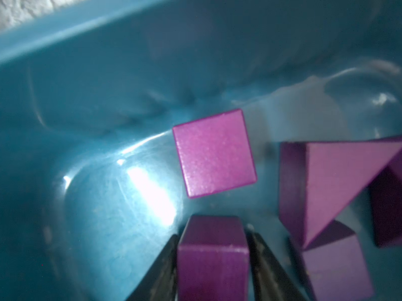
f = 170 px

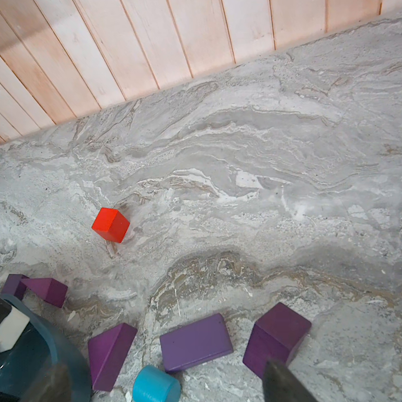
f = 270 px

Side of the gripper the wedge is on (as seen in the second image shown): left
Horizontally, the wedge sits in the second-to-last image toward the right.
